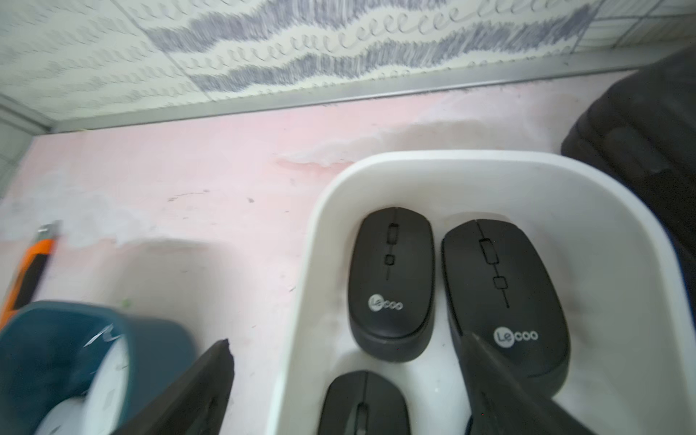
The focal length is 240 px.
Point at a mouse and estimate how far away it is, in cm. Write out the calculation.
Position in the image: (392, 261)
Edge pixels: (348, 283), (433, 285)
Size in pixels = √((433 − 348)² + (285 − 283)²) = 85 px
Real size ≈ 5.5 cm
Depth = focal length × real size ÷ size in pixels = 240 × 5.5 ÷ 85 = 15.5 cm
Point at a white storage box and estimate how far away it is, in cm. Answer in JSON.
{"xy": [598, 237], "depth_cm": 12.4}
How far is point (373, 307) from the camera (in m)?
0.153
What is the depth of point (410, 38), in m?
0.227
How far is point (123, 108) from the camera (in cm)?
38.4
